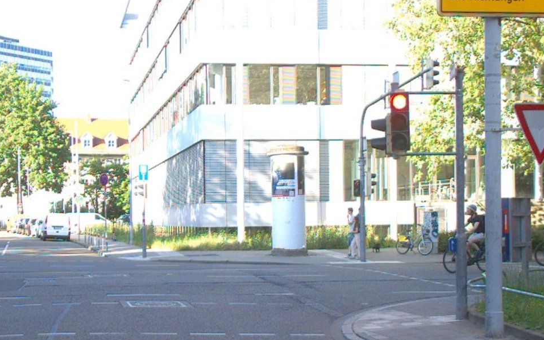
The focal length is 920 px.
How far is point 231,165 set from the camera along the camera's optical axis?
4738 centimetres

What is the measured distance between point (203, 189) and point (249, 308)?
31.9m

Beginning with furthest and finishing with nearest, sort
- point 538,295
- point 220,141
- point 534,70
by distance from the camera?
point 220,141 > point 534,70 > point 538,295

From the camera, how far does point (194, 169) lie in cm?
5054

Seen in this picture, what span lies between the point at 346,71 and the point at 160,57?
20.8 meters

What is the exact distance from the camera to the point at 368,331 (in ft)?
42.8

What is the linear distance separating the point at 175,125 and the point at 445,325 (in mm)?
47568

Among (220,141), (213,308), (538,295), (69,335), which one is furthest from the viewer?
(220,141)

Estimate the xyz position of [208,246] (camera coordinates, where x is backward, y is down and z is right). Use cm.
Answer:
(-4065, 324, -283)

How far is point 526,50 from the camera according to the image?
35684 mm

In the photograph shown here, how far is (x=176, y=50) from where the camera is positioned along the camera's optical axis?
57.6 m

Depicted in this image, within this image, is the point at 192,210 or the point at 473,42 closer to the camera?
the point at 473,42

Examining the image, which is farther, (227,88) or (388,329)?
(227,88)

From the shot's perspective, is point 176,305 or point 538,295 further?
point 176,305

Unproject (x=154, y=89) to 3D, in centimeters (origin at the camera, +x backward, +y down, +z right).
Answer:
(-7168, -599, -924)

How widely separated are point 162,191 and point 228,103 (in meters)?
15.8

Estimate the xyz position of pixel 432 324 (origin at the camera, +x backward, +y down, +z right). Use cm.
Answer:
(-1322, 209, 227)

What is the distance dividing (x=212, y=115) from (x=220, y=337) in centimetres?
3527

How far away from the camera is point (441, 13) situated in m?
11.2

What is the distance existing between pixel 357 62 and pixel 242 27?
26.1ft

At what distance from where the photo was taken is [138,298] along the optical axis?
685 inches

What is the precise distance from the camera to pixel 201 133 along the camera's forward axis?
46.8 m

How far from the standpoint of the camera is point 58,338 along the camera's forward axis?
11.7m
